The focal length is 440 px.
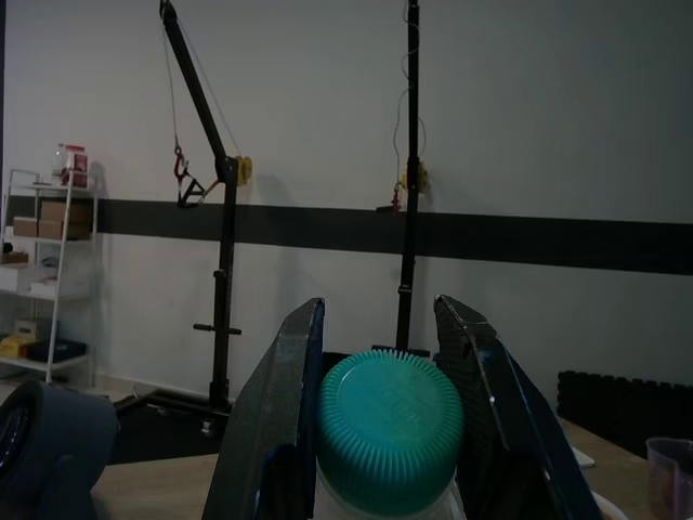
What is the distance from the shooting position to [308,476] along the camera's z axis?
0.068m

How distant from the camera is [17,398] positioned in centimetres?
56.6

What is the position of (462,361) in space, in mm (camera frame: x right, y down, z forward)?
(23, 20, 85)

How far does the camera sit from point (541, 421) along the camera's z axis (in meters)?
0.068

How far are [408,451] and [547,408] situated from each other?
2.5cm

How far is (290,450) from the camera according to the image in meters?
0.063

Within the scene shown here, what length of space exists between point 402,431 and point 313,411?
0.052 ft

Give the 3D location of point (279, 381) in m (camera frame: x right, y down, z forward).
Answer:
(-0.011, 0.021, 0.072)

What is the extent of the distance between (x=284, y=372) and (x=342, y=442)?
15 mm

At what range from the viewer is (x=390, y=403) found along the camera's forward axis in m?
0.078

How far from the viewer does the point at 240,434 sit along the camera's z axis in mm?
65

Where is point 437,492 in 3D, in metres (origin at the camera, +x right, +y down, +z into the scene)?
(0.015, 0.039, 0.072)

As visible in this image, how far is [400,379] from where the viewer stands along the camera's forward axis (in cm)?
8.2

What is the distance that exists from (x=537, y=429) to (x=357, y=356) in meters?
0.035

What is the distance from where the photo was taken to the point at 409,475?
0.069 m

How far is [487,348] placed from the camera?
3.19 inches
